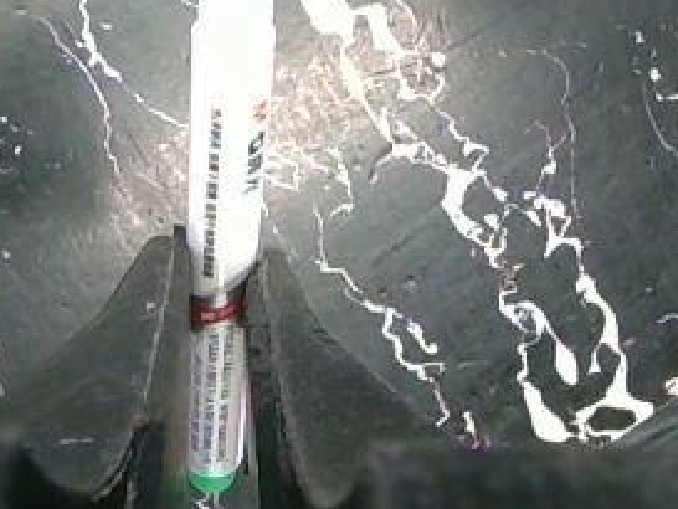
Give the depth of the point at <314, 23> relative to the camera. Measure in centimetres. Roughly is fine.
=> 27 centimetres
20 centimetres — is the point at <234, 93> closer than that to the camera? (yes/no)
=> yes
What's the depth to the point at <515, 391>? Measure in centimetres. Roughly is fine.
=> 33 centimetres
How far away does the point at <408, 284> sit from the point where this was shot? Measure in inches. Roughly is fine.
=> 12 inches
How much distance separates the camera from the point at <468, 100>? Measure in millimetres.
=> 293 millimetres
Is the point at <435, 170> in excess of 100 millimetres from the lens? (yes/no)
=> yes
